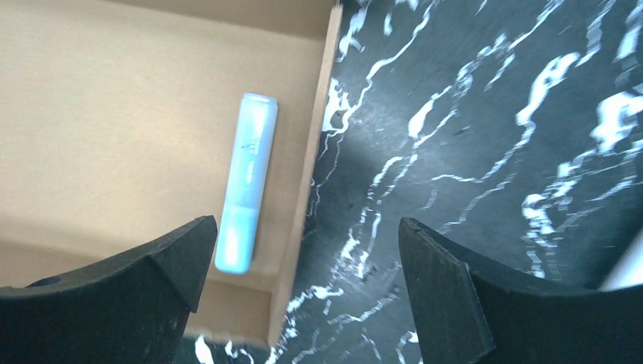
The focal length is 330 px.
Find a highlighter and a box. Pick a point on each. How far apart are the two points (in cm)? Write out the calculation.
Highlighter: at (258, 110), depth ≈ 20.8 cm
Box: at (128, 72), depth ≈ 21.8 cm
Gap across the image ≈ 9.4 cm
Depth gap = 21.8 − 20.8 = 1.0 cm
Total distance = √(gap across the image² + depth gap²) = √(9.4² + 1.0²) = 9.5 cm
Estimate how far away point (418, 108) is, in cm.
21.9
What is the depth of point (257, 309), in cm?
21.3
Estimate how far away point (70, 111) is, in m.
0.22
